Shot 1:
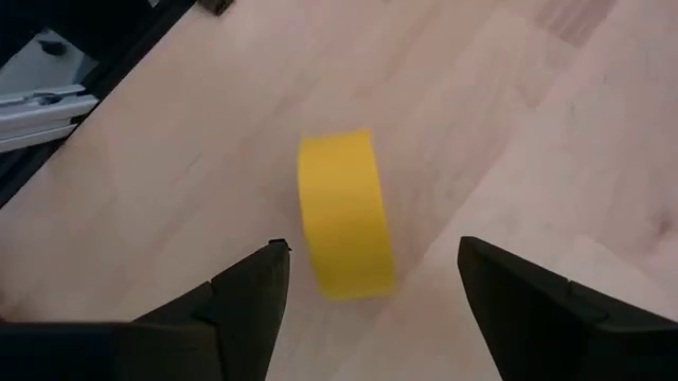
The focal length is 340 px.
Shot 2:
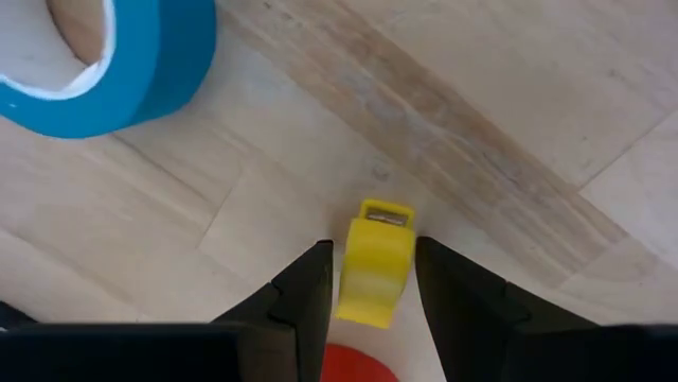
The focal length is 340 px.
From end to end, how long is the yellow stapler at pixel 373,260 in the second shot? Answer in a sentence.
I'd put the yellow stapler at pixel 373,260 in the second shot at 3.7 centimetres.
